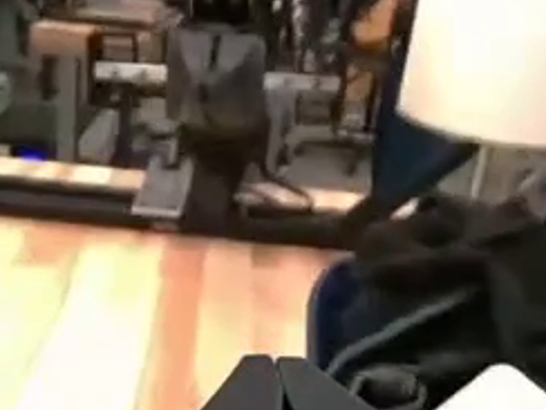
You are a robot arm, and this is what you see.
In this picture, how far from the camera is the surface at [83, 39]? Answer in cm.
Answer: 175.3
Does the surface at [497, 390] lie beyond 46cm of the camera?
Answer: No.
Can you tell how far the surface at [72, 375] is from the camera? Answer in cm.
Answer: 51.0
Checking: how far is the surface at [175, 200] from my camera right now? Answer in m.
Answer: 0.770
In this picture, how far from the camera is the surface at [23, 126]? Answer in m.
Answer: 2.305
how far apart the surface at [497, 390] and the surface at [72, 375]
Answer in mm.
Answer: 337
